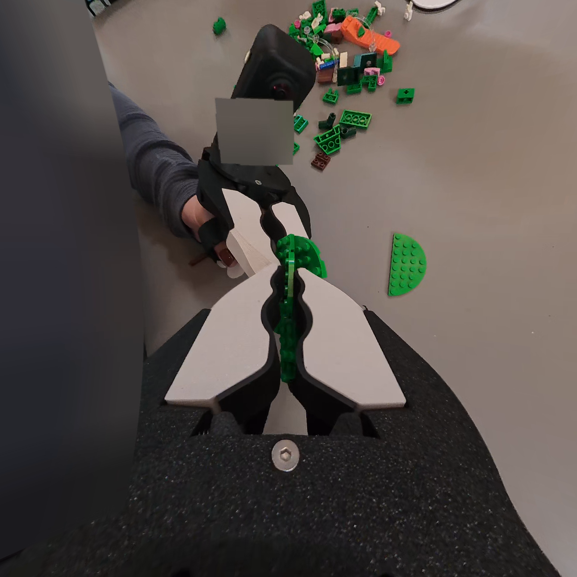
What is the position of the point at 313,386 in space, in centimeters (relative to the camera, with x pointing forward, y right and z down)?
(6.8, 0.7, 2.7)

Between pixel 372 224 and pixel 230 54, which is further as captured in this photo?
pixel 230 54

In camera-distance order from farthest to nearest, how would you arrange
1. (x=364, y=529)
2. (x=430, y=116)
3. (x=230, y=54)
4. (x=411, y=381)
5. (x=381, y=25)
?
1. (x=230, y=54)
2. (x=381, y=25)
3. (x=430, y=116)
4. (x=411, y=381)
5. (x=364, y=529)

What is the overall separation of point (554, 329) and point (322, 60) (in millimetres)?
367

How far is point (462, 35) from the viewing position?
10.00 inches

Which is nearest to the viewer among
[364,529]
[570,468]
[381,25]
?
[364,529]

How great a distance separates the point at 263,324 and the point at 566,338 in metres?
0.28

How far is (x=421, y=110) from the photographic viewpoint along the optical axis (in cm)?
25.6

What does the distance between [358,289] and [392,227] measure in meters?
0.07

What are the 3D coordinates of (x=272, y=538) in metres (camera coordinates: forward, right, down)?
(0.039, -0.003, 0.041)

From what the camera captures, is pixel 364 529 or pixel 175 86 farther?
pixel 175 86

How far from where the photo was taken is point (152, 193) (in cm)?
24.7

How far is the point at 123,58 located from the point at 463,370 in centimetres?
61.0

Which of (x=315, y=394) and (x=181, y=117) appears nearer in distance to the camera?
(x=315, y=394)

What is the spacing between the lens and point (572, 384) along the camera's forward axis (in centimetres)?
20.3

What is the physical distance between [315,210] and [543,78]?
24.6cm

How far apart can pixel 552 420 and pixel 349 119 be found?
13.46 inches

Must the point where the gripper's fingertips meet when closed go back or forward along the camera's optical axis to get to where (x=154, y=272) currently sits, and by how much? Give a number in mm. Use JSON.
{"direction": "forward", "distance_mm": 171}

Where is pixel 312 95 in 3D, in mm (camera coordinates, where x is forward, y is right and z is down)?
(288, 29, -229)

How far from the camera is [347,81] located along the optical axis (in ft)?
0.89

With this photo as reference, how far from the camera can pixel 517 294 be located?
0.22 m

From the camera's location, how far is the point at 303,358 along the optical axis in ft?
0.24

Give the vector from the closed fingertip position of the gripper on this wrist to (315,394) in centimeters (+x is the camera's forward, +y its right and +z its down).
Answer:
(-7.4, 0.7, 4.0)

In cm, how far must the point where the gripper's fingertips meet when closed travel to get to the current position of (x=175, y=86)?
37.2

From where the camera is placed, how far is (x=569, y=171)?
0.22m

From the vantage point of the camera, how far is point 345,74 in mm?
264

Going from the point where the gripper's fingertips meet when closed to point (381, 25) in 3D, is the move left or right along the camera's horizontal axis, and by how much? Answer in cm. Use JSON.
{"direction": "right", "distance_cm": 10.6}
